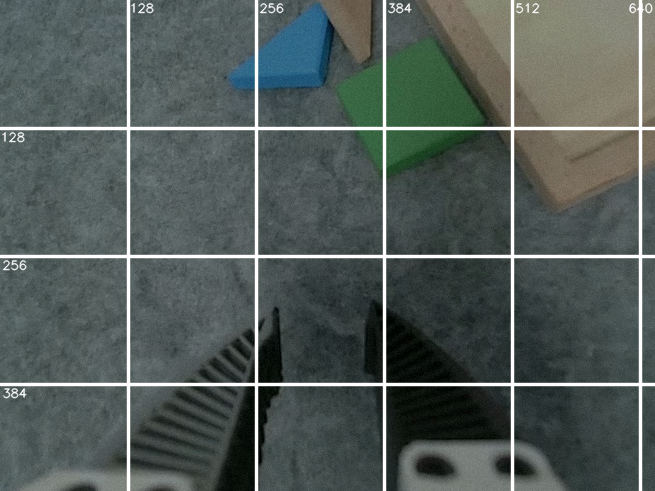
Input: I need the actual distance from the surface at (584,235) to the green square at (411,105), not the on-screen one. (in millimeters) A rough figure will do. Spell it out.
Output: sixty-one millimetres
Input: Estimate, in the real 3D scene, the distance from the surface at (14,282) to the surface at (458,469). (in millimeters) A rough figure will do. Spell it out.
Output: one hundred sixty-two millimetres
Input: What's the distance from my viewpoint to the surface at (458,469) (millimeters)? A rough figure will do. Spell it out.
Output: seventy-two millimetres
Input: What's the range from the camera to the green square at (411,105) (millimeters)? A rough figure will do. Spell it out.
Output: one hundred forty-five millimetres
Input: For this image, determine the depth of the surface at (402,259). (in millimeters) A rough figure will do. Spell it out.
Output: one hundred forty-two millimetres
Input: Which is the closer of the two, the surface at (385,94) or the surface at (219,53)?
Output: the surface at (385,94)
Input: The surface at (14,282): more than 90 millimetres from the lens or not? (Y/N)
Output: Y
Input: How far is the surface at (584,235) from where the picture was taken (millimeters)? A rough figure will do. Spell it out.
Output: one hundred thirty-four millimetres
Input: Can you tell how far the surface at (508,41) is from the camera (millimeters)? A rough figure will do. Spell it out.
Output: one hundred forty-three millimetres
